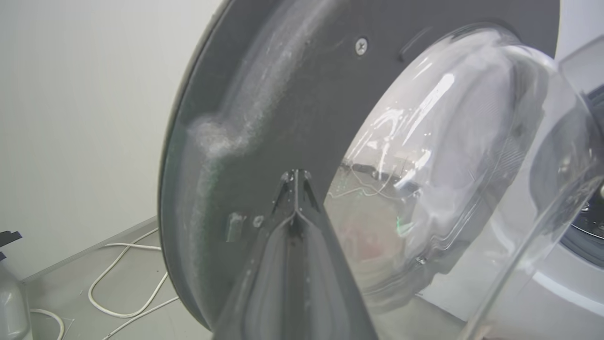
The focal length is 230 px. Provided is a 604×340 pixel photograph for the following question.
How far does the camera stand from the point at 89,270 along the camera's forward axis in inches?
27.41

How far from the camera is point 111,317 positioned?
0.579m

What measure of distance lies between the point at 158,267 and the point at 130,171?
0.314 m

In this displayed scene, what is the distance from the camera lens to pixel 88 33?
1.687ft

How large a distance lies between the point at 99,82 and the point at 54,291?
0.612 meters

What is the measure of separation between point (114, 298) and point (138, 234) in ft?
0.763

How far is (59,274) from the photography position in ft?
2.222

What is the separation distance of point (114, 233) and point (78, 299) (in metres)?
0.204

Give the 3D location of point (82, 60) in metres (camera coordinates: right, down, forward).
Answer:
(-0.515, -0.244, 0.529)

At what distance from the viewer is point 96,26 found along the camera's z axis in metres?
0.517

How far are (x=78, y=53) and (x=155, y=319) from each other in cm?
67.6

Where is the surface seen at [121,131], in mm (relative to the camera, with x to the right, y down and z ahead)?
(-505, -91, 647)

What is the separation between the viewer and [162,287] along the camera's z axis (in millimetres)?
660

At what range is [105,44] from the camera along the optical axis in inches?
21.38

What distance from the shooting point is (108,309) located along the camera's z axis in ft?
1.956

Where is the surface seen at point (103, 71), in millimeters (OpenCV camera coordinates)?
(-491, -231, 562)

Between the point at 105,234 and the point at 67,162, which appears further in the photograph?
the point at 105,234

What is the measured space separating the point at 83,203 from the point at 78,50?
0.428 meters

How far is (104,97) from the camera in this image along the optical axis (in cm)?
58.8
